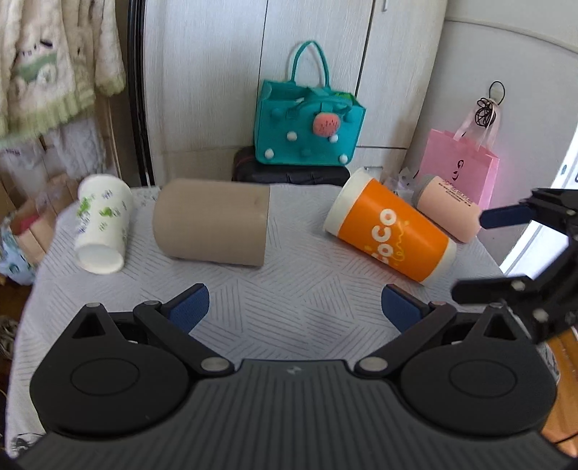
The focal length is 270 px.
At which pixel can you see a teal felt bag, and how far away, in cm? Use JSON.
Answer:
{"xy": [307, 134], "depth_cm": 68.4}

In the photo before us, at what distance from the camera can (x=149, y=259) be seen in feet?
0.790

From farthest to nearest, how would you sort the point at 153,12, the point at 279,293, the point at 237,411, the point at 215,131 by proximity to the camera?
the point at 215,131 → the point at 153,12 → the point at 279,293 → the point at 237,411

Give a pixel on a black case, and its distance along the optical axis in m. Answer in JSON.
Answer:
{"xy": [289, 174], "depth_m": 0.746}

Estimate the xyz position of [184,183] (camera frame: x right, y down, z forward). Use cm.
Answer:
(-9.6, -3.6, 22.5)

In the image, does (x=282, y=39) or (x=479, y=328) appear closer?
(x=479, y=328)

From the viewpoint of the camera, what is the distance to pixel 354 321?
22.5cm

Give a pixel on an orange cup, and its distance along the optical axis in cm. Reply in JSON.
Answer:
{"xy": [392, 237], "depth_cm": 24.4}

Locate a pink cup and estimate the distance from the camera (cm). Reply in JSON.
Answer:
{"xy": [448, 208], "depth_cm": 33.3}

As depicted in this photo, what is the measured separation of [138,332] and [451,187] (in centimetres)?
39.8

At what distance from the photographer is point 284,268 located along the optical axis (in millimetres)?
262

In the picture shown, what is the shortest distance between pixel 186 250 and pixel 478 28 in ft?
3.695

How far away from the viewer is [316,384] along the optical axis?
53 mm

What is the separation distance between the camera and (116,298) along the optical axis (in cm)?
19.9

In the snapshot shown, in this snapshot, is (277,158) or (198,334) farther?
(277,158)

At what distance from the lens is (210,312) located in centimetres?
21.1

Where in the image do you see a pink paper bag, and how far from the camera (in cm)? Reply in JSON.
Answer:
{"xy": [459, 166], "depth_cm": 76.8}

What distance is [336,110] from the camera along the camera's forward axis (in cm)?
65.2

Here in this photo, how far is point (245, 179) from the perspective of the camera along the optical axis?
733 mm

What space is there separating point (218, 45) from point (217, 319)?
729 millimetres

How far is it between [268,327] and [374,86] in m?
0.913

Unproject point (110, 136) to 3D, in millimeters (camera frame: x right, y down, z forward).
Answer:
(-646, -309, 759)

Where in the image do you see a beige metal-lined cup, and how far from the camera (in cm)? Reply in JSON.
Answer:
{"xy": [213, 222], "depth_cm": 21.1}
